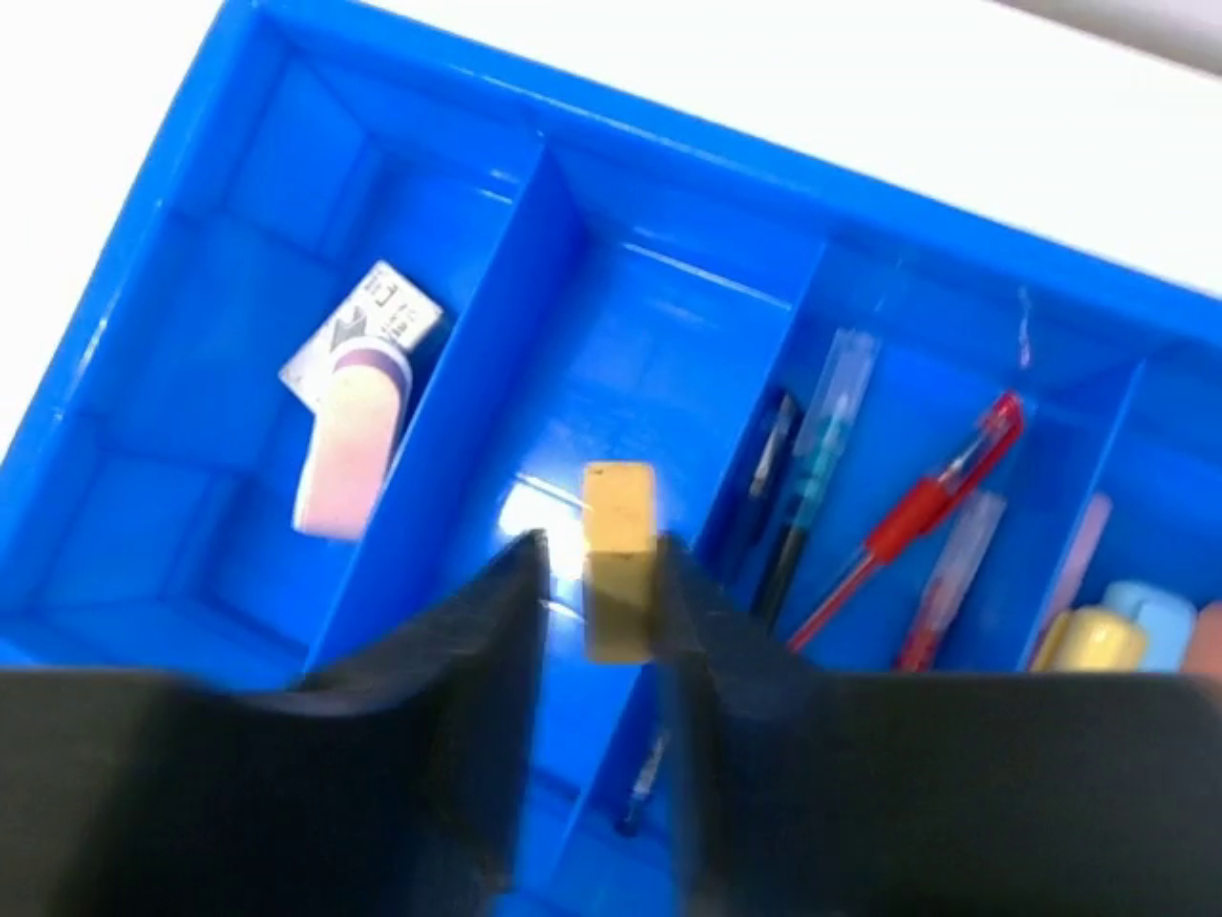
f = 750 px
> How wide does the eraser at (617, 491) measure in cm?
About 1.2 centimetres.
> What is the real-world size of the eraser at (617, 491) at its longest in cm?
About 3.8 centimetres.
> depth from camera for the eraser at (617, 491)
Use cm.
About 14.0 centimetres.
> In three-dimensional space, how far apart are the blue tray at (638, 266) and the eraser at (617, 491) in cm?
About 13.9 centimetres.
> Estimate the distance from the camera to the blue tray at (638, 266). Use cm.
About 25.9 centimetres.
